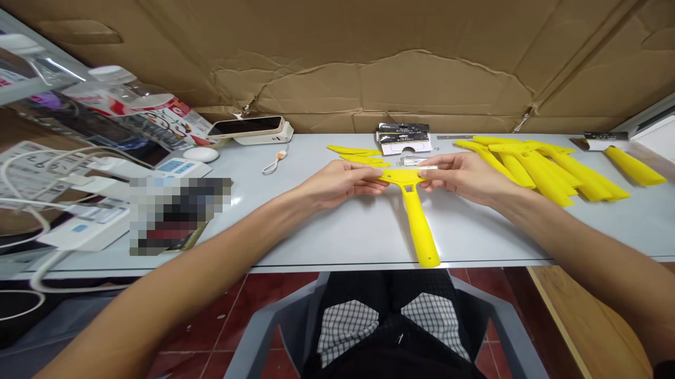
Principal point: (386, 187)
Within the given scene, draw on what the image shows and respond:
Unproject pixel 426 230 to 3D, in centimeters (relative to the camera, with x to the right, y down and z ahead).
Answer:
(5.4, 7.8, 22.9)

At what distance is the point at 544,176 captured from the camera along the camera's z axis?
1.003ft

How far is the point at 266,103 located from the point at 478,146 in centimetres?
48.4

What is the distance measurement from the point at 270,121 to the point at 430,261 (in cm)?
52.5

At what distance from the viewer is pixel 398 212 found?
285mm

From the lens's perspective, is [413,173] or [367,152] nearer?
[413,173]

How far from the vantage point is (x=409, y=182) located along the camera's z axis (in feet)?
0.84

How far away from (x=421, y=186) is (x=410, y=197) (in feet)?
0.10

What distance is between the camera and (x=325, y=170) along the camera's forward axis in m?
0.23

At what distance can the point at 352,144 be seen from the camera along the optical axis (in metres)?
0.39

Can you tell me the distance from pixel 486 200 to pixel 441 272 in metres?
0.37

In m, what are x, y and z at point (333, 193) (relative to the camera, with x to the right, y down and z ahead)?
(-0.070, 0.011, 0.223)

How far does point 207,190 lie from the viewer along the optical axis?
28.4cm

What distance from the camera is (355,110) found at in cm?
38.7

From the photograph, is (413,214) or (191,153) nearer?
(413,214)

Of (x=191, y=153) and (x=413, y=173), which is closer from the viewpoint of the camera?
(x=413, y=173)

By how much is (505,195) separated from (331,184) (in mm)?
216

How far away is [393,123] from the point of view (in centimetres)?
40.8

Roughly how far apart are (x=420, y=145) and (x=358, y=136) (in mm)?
155

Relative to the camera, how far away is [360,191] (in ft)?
0.89

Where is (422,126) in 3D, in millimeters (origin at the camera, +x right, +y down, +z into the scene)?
(84, -190, 394)
